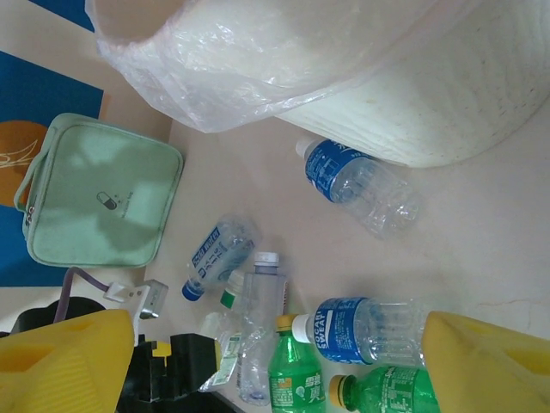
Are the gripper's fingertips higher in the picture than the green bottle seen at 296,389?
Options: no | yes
yes
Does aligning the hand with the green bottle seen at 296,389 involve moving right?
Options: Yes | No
Yes
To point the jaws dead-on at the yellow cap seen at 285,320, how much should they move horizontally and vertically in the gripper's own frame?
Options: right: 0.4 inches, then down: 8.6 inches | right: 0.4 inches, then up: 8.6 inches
right: 0.4 inches, then down: 8.6 inches
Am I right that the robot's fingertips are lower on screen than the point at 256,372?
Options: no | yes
no
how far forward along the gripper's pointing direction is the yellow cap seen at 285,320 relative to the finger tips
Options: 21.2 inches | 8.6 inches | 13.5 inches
8.6 inches
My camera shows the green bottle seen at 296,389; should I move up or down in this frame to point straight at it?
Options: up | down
down
